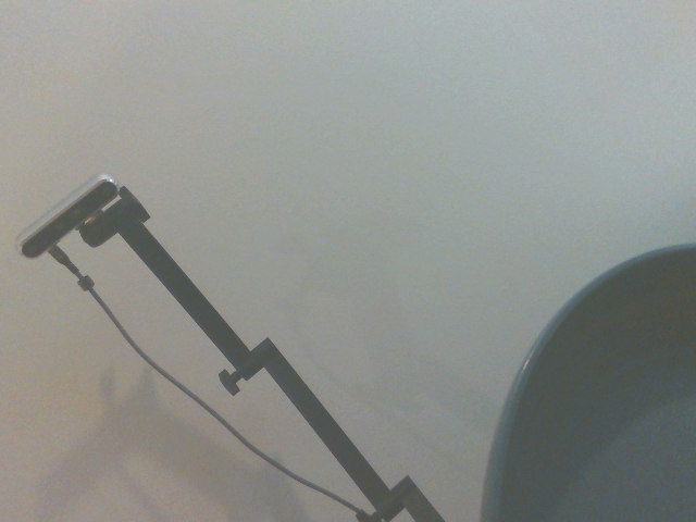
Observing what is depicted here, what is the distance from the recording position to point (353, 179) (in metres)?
0.890

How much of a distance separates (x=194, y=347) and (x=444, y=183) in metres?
0.402

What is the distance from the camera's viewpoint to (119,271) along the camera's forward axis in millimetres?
846

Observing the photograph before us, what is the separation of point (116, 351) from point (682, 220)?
0.800 meters

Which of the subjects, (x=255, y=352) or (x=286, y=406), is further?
(x=286, y=406)

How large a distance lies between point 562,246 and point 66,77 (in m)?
0.696

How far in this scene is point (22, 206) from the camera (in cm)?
84.1

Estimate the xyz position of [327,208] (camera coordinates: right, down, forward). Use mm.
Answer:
(-23, -82, 886)

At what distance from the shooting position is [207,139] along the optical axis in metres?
0.864

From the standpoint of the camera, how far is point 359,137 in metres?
0.889

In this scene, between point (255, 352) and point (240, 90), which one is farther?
point (240, 90)

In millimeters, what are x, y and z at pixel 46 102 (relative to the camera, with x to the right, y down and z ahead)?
(-378, -211, 840)

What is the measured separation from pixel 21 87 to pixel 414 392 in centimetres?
64.6

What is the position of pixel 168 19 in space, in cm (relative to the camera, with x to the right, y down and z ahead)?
(-22.8, -32.3, 85.6)

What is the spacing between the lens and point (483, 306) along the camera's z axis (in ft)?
3.000

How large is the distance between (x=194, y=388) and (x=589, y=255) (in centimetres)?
57.4

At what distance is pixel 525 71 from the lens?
91.7cm

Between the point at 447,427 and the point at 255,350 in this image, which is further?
the point at 447,427

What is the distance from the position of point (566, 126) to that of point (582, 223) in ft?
0.451

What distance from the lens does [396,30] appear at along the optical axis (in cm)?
89.2

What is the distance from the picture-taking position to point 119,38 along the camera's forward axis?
0.849 meters
